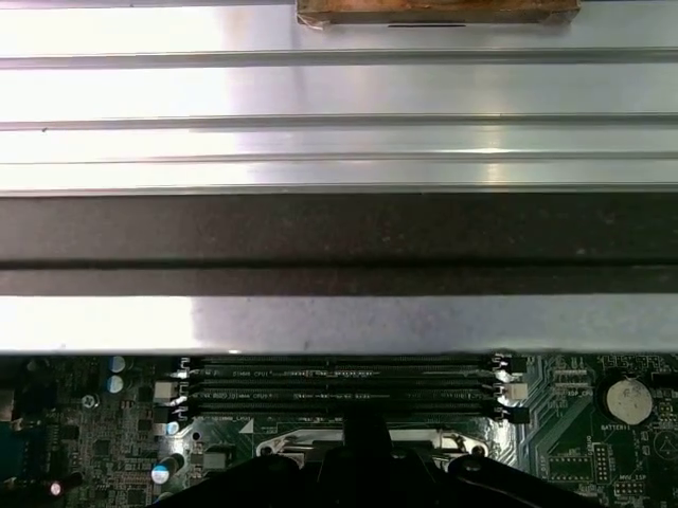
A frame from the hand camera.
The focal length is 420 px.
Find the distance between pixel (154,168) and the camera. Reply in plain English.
Approximately 231 millimetres.

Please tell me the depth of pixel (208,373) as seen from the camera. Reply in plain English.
About 188 millimetres from the camera.

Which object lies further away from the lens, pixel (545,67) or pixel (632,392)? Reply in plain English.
Pixel (545,67) is the farther one.

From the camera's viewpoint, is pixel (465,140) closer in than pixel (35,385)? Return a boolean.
false

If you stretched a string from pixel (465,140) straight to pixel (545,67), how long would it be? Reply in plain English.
roughly 64 millimetres

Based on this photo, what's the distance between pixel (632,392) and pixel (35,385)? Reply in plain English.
Somewhere around 265 millimetres.

